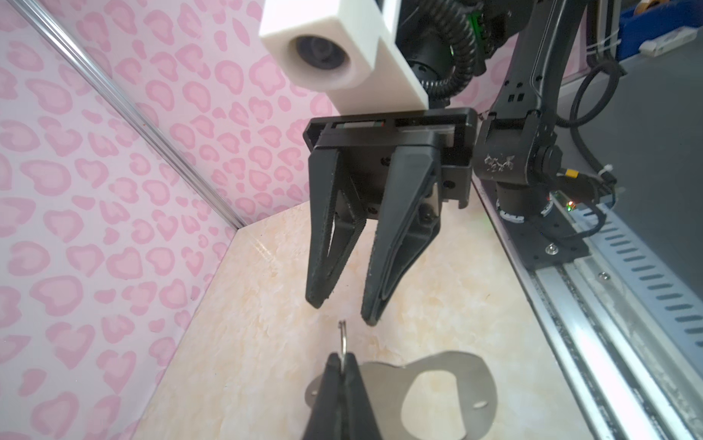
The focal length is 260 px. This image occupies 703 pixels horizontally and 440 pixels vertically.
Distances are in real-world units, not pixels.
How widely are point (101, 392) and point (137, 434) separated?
10.4cm

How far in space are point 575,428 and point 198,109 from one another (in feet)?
2.87

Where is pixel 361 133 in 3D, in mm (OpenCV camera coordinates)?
(5, -45, 145)

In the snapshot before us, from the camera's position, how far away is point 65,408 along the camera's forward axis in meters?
0.42

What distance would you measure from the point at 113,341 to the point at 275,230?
411mm

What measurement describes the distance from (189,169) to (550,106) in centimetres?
85.7

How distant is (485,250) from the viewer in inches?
15.69

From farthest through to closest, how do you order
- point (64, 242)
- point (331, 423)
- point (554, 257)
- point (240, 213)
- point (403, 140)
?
point (240, 213) → point (64, 242) → point (554, 257) → point (403, 140) → point (331, 423)

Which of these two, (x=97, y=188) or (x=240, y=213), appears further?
(x=240, y=213)

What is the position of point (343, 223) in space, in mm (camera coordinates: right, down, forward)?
(-6, 2, 176)

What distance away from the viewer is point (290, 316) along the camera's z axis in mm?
488

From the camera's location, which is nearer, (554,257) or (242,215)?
(554,257)

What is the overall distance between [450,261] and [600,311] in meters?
0.17

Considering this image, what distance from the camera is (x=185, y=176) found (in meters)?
0.76

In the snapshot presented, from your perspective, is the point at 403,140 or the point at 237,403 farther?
the point at 237,403

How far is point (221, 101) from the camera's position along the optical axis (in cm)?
65.3

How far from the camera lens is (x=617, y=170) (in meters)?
0.39

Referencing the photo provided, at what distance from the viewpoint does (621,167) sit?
1.273ft

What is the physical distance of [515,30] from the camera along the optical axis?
0.643 feet

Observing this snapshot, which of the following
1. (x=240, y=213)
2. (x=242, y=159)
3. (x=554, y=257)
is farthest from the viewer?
(x=240, y=213)

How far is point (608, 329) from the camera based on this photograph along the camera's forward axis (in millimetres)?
277

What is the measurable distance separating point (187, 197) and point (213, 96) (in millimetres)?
296

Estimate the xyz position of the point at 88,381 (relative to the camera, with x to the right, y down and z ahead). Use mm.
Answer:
(-499, 285, 458)
